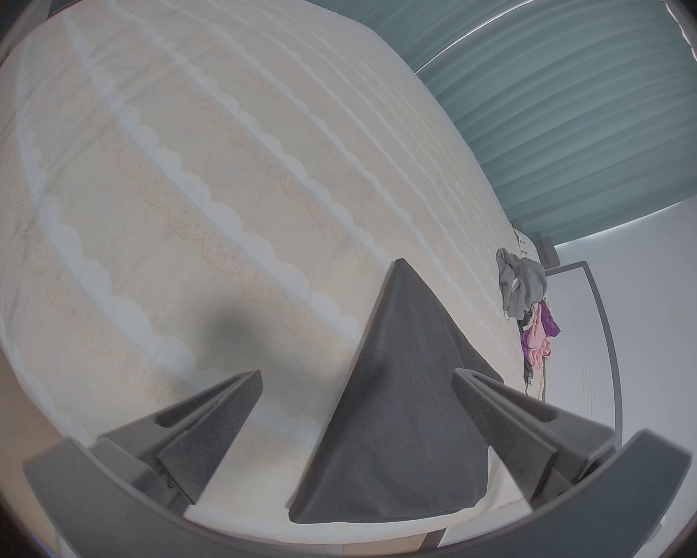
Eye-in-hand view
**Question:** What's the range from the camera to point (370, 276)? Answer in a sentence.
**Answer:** The camera sees point (370, 276) at a depth of 7.1 inches.

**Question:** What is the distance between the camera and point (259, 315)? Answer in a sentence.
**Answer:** Judging by eye, point (259, 315) is 4.6 inches from the camera.

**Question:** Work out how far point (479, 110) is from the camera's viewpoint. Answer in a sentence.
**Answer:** From the lens, point (479, 110) is about 37.5 inches away.

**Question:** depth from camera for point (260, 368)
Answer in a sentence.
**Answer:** In camera coordinates, point (260, 368) has a depth of 4.3 inches.

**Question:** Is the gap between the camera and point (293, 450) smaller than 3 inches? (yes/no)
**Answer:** no

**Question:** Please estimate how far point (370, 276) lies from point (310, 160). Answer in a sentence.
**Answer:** Taking depth into account, point (370, 276) and point (310, 160) are 4.6 inches apart.

